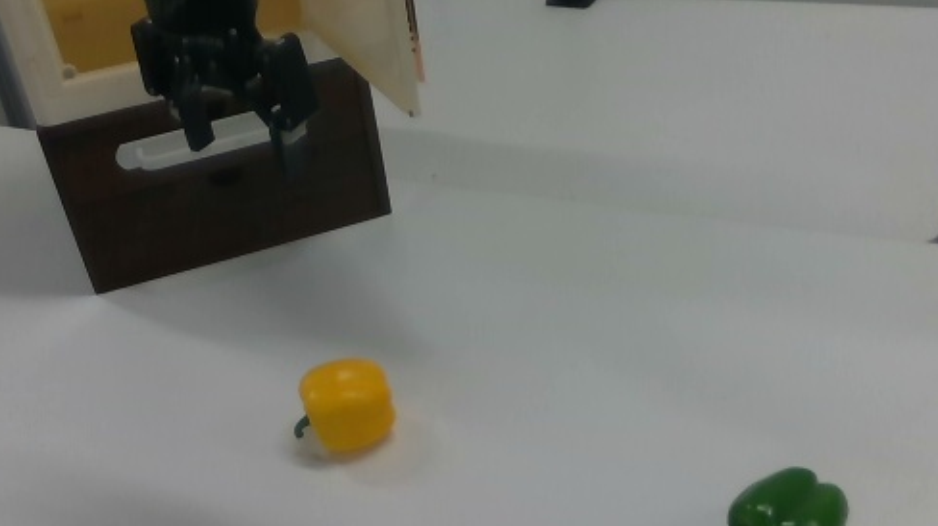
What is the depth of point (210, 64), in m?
0.805
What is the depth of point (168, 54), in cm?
86.7
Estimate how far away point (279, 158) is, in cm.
83.3
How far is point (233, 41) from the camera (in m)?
0.792
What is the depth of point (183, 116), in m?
0.872
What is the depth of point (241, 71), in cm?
80.6
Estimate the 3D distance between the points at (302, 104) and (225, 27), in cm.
7.3
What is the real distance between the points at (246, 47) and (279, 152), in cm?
8.0
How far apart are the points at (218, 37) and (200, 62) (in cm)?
3.3
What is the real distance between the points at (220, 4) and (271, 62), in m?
0.050
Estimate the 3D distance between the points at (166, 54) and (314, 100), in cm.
13.5
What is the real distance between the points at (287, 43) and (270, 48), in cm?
1.5
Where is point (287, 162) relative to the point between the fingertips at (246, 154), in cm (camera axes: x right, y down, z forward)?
3.5, 0.8, -3.5
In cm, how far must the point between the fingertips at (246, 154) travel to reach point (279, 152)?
5.2
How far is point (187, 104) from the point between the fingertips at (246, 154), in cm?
5.8
